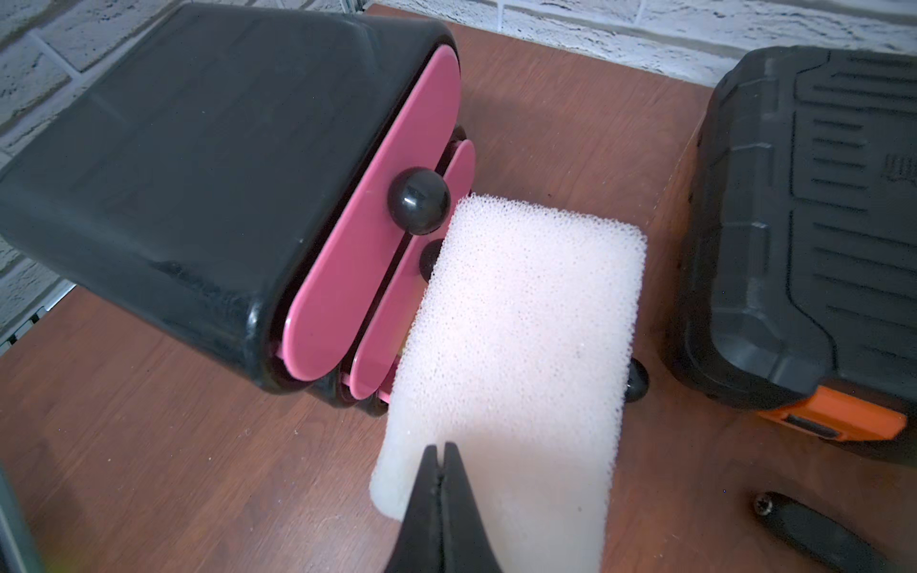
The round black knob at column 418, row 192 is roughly 0.029 metres across.
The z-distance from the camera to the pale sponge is 0.111 metres.
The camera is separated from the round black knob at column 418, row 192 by 0.148 metres.
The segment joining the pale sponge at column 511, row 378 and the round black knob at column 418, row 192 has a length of 0.086 metres.
